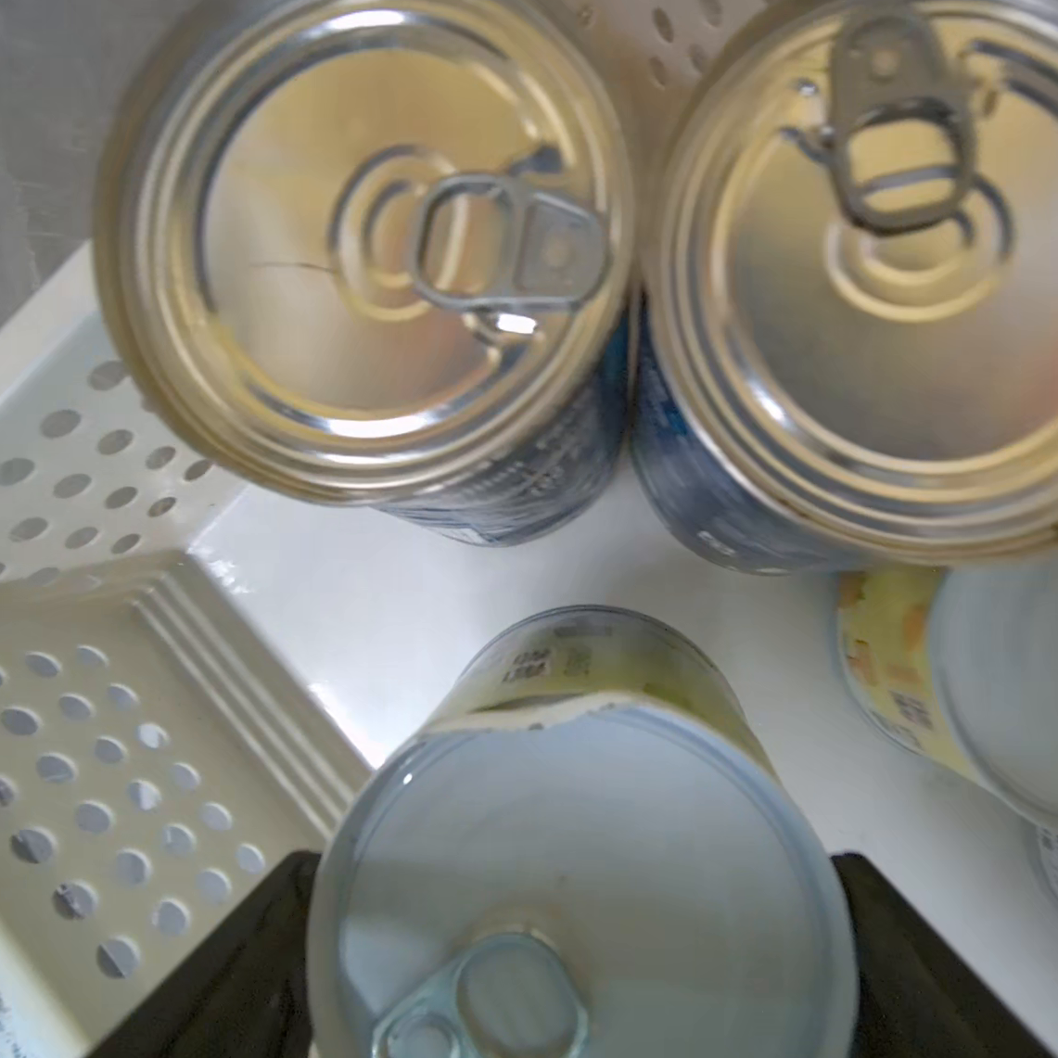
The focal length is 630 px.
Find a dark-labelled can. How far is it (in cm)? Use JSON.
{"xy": [363, 191], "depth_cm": 10.2}
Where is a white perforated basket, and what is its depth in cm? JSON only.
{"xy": [153, 628], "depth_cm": 20.6}
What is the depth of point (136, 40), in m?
0.228
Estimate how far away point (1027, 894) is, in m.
0.184
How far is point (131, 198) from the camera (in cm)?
10.1
